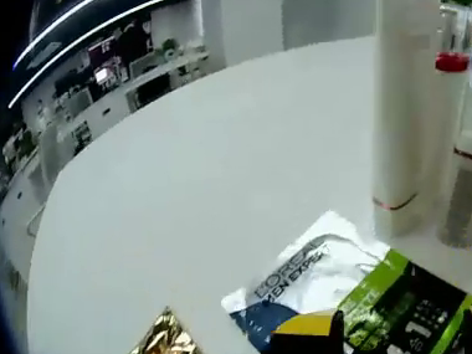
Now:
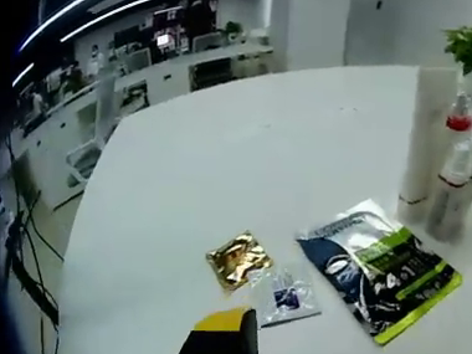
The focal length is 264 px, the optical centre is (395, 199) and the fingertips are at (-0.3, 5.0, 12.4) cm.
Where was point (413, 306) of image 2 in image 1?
out of view
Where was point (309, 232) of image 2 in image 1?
[247, 296]
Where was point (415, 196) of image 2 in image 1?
[400, 196]
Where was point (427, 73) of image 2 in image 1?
out of view
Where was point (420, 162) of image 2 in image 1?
[401, 134]
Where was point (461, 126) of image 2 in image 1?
[455, 65]
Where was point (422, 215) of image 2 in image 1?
[421, 221]
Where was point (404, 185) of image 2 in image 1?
[378, 179]
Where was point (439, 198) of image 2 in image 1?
[458, 184]
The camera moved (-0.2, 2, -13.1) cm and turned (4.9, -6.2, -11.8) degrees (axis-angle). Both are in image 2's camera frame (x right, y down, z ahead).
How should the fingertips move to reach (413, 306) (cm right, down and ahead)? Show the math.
Same point in image 1: out of view, so can't triangulate
Depth ≈ 23.5 cm
Right of the camera ≈ 1.6 cm
Down from the camera ≈ 10.1 cm
Offset = (right, down, depth) − fingertips = (1.6, 10.1, 23.5) − (-0.3, 5.0, 12.4) = (1.9, 5.1, 11.1) cm
Between the fingers? no
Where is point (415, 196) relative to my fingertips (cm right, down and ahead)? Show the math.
Same point in image 1: (400, 196)
Lens distortion: small
Without the rotation = (400, 196) rotated by (-4.9, 6.2, 11.8) degrees = (427, 223)
Shift in y = 223 − 196 = 27 px
Pixels from centre = 223 − 199 = 24 px
Depth = (focal length × move down − pixels from centre × move ahead) ÷ shift = (264 × 2 − 24 × (-13.1)) ÷ 27 = (528 − (-314.4)) ÷ 27 = 842.4 ÷ 27 = 31.2 cm
Right of the camera = (x − centre x) × depth ÷ focal length = (415 − 395) × 31.2 ÷ 264 = 2.4 cm
Down from the camera = (y − centre y) × depth ÷ focal length = (196 − 199) × 31.2 ÷ 264 = -0.4 cm
Offset = (right, down, depth) − fingertips = (2.4, -0.4, 31.2) − (-0.3, 5.0, 12.4) = (2.7, -5.4, 18.8) cm
Between the fingers? no
